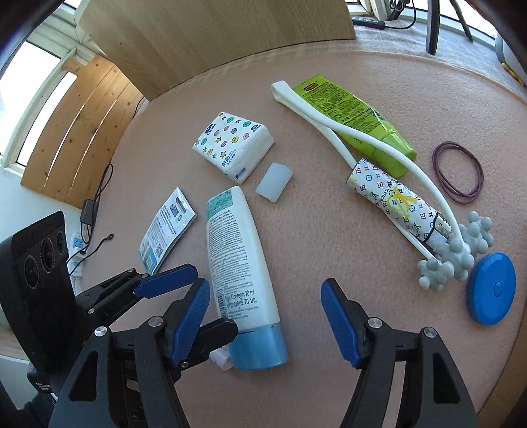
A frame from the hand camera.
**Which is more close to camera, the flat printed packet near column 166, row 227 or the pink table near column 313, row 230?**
The pink table.

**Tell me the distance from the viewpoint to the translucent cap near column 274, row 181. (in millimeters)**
155 mm.

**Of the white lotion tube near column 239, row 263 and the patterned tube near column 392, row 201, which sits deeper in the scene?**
The white lotion tube.

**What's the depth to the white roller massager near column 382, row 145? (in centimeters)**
9.2 cm.

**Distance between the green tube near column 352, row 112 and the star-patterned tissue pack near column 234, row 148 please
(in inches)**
4.2 in.

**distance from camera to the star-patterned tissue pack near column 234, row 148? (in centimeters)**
16.2 cm.

